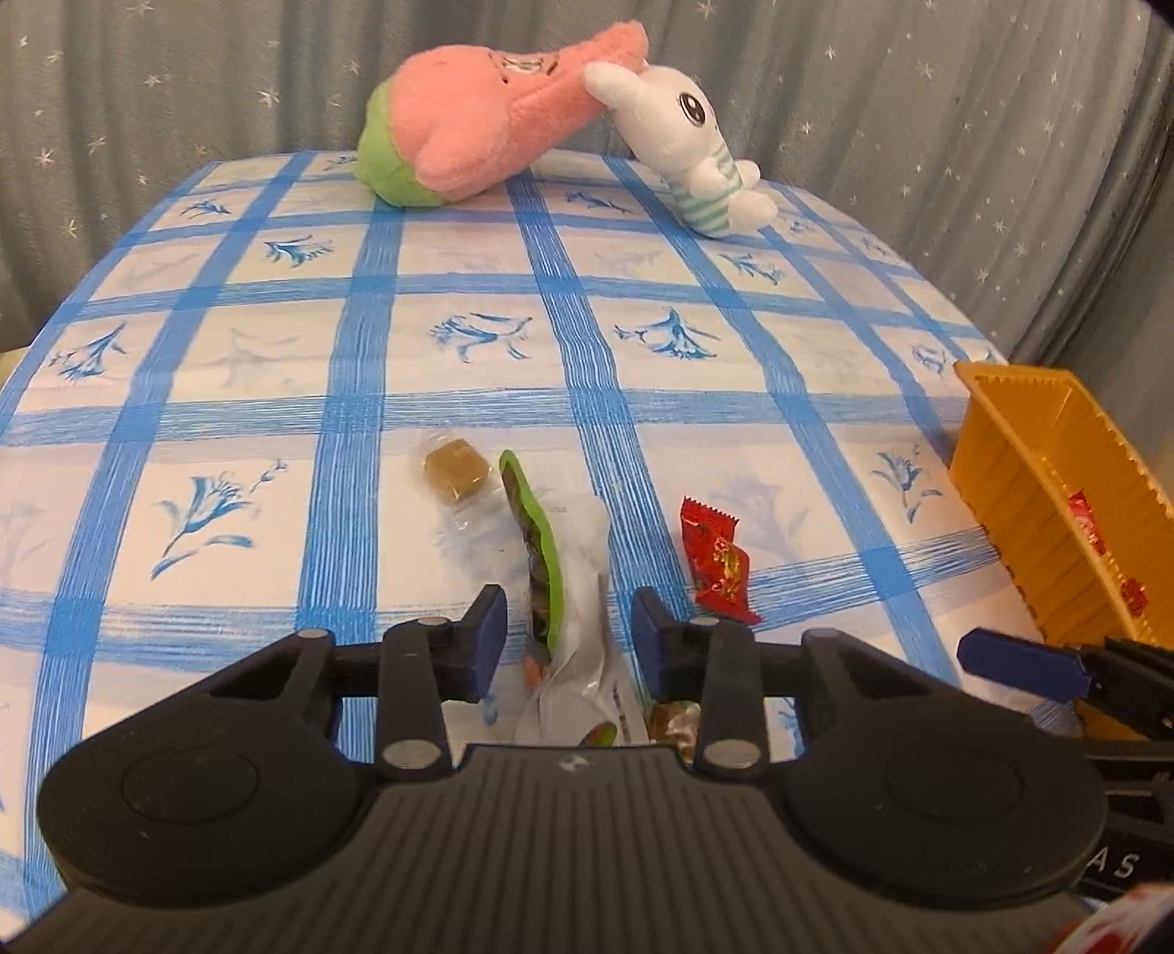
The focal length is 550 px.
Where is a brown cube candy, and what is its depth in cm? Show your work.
Location: (456, 470)
Edge pixels: (433, 449), (478, 495)
Size in the image = sqrt((478 - 433)^2 + (495 - 449)^2) = 64 px
Actual size: about 2.5 cm
Distance from the camera = focal length * actual size / size in the image = 550 * 2.5 / 64 = 21.5 cm
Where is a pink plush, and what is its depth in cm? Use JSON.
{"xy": [478, 125], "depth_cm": 31.1}
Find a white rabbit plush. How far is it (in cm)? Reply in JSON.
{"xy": [690, 147], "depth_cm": 35.1}
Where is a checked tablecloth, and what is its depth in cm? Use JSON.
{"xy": [661, 353], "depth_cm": 29.6}
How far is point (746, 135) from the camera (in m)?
0.57
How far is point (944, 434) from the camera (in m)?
0.30
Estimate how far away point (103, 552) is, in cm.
15.9
